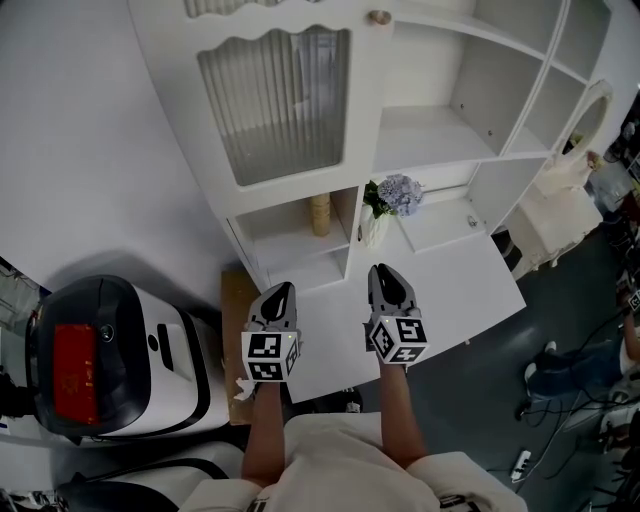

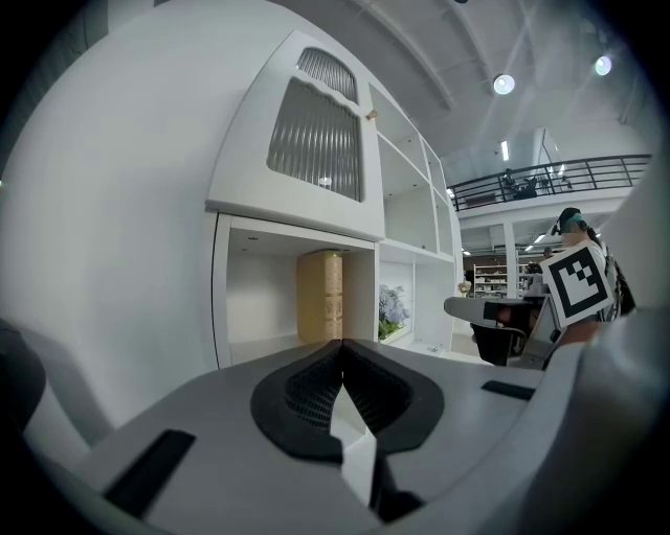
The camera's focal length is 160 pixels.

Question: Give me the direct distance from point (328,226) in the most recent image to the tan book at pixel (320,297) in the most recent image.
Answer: That's roughly 150 millimetres.

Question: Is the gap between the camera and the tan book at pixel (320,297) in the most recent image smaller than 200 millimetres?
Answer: No

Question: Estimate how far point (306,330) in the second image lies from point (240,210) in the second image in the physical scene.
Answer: About 301 millimetres, straight-line.

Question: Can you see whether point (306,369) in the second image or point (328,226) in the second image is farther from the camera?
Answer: Point (328,226) in the second image lies farther out.

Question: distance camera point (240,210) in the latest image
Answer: Close to 160 millimetres.

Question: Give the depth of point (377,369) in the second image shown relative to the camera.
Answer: It's 72 millimetres away.

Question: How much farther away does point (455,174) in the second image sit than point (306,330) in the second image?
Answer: My estimate is 3207 millimetres.

